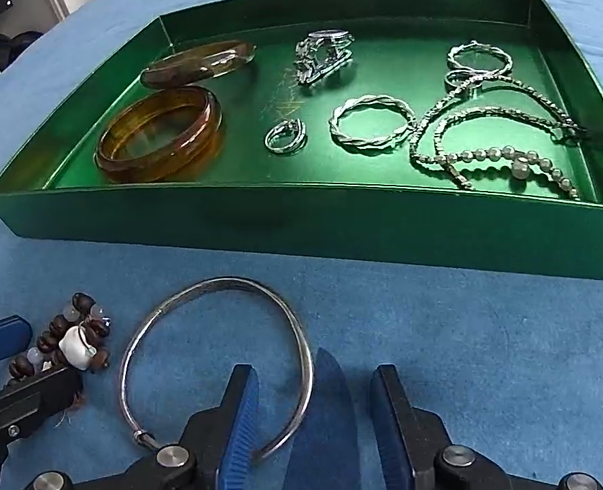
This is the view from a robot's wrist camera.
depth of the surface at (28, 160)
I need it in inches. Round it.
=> ~8 inches
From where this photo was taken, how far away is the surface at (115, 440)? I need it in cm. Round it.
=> ~12 centimetres
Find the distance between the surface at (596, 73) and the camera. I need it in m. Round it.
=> ~0.20 metres
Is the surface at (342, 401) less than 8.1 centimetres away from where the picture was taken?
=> no
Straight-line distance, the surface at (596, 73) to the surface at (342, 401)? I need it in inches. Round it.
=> ~10 inches
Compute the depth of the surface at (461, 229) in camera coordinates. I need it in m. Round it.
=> ~0.12 metres
